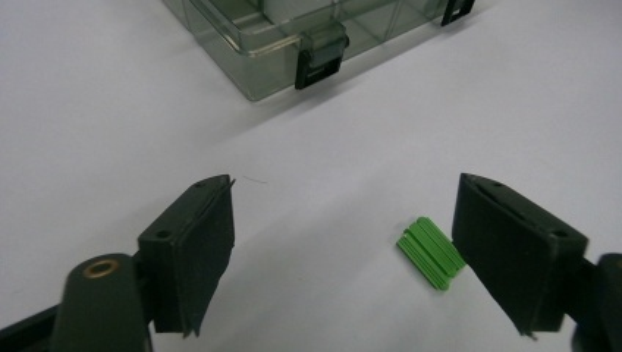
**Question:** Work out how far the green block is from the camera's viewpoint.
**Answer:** 5.1 inches

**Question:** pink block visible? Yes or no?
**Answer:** no

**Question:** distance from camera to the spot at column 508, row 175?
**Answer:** 6.2 inches

